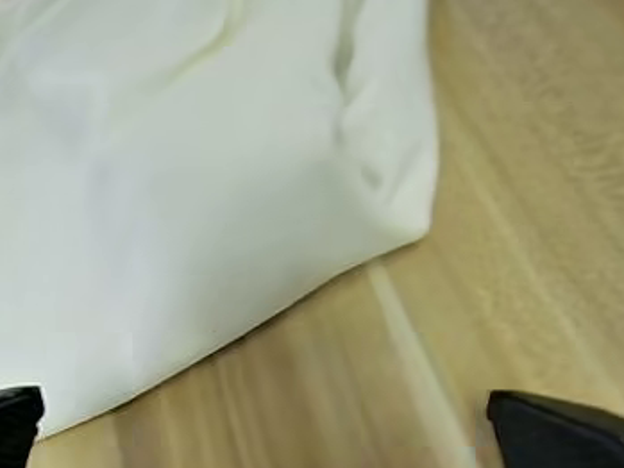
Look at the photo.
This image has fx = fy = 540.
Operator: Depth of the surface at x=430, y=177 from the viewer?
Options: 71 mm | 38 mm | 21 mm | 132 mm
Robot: 132 mm
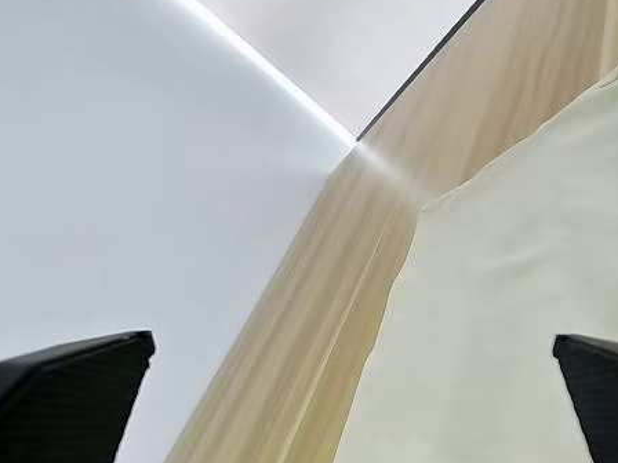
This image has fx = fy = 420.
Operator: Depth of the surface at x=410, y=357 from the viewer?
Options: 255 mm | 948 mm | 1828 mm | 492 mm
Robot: 255 mm
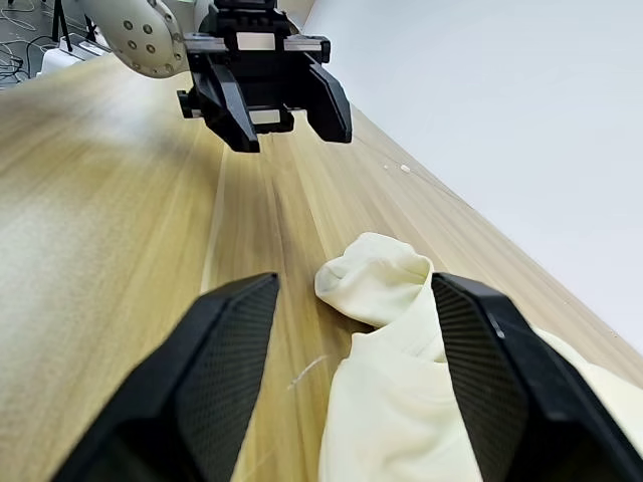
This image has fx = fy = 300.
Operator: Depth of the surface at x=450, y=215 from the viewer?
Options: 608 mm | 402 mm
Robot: 608 mm
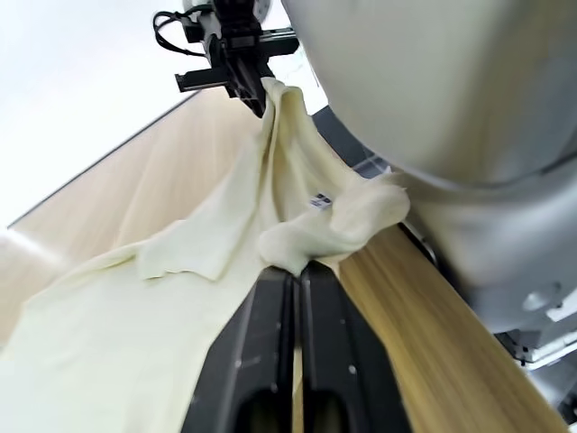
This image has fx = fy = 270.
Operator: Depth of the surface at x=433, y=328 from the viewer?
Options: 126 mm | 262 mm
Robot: 126 mm
